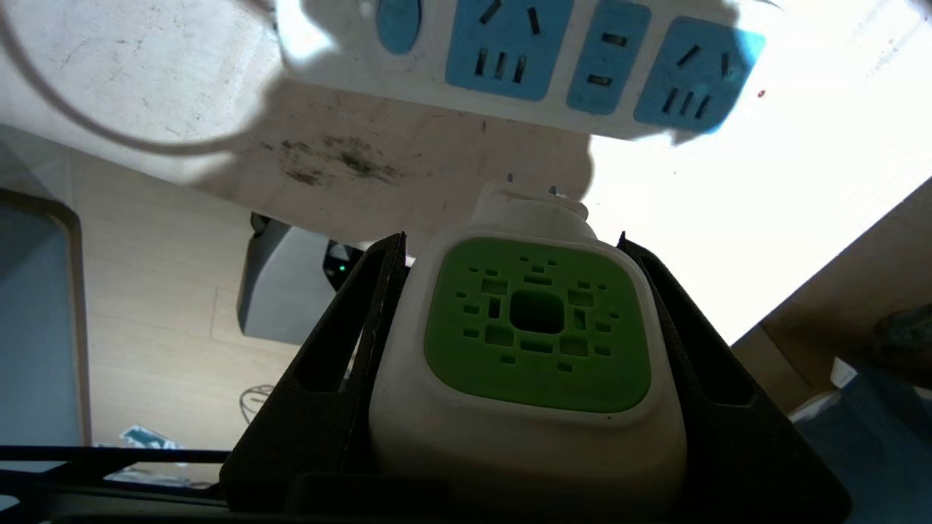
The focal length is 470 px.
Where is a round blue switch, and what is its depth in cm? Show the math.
Pixel: (396, 35)
Opposite edges: (377, 27), (419, 27)
Size in the image = 419 - 377 = 42 px
Actual size: about 1.3 cm
Distance from the camera = focal length * actual size / size in the image = 470 * 1.3 / 42 = 14.5 cm
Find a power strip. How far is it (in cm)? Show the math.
Pixel: (613, 68)
Opposite edges: (290, 69), (767, 69)
Size in the image = 767 - 290 = 477 px
Actual size: about 15.9 cm
Distance from the camera = focal length * actual size / size in the image = 470 * 15.9 / 477 = 15.7 cm
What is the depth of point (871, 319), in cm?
116.5
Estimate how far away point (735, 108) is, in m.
0.167
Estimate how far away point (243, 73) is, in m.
0.174
